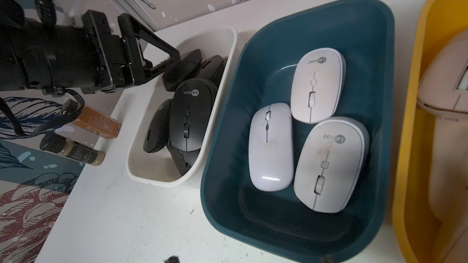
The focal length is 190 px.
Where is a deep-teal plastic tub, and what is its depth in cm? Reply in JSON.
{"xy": [266, 219], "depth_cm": 22.1}
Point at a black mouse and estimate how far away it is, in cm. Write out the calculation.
Location: (195, 93)
Edge pixels: (179, 149), (199, 78)
Size in the image = sqrt((199 - 179)^2 + (149 - 78)^2) = 74 px
True size: about 9.3 cm
Depth = focal length * true size / size in the image = 190 * 9.3 / 74 = 23.9 cm
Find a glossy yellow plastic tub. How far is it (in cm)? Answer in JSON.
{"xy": [452, 11], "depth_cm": 16.5}
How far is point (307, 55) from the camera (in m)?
0.240
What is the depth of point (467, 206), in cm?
11.9
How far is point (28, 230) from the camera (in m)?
0.493
